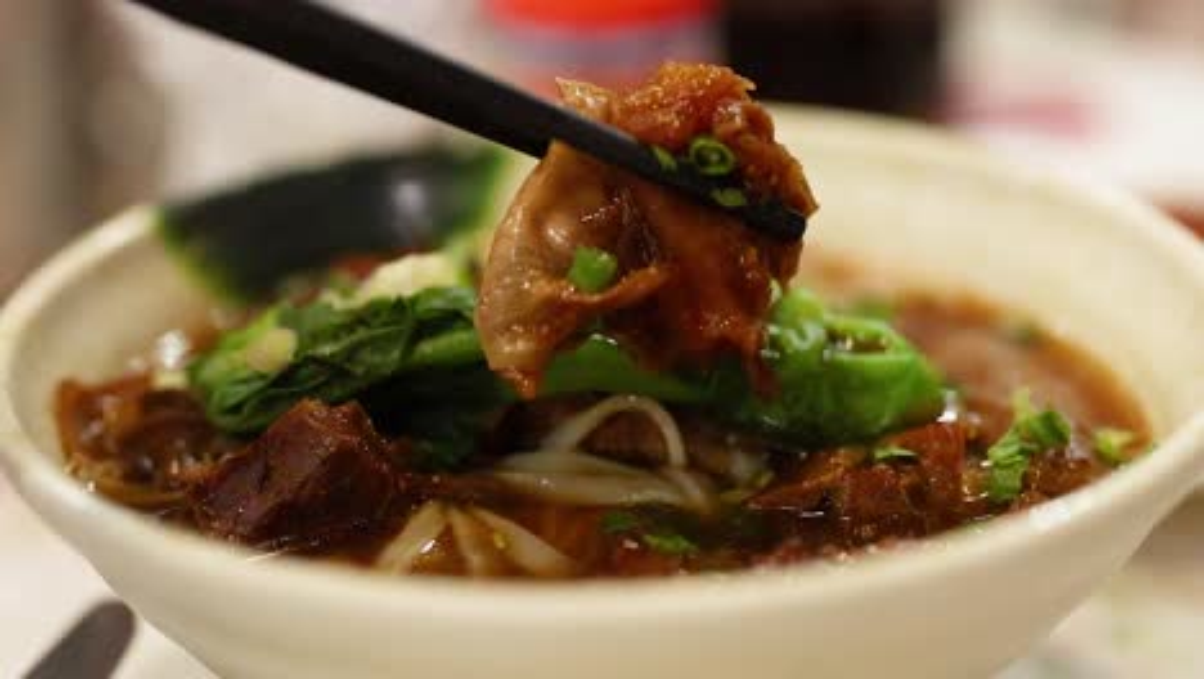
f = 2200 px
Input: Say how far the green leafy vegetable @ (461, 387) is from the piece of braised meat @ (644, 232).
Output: Roughly 0.046 m in a straight line.
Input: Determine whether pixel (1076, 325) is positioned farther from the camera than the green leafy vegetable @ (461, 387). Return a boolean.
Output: true
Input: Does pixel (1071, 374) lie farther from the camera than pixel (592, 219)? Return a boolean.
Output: true
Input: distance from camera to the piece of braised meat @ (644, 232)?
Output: 0.321 m or so.
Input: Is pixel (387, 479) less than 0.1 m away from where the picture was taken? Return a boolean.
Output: false
